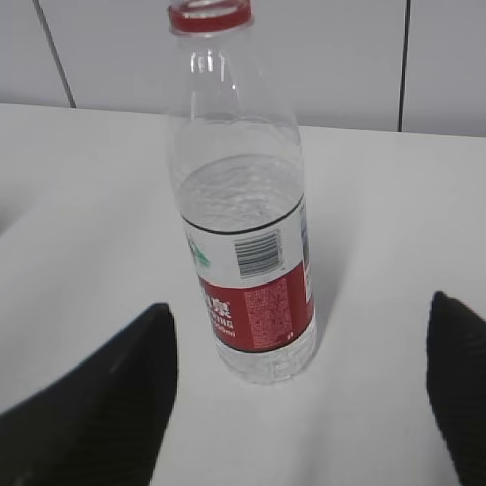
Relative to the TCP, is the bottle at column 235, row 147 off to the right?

No.

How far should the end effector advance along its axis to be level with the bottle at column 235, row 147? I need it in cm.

10.5cm.

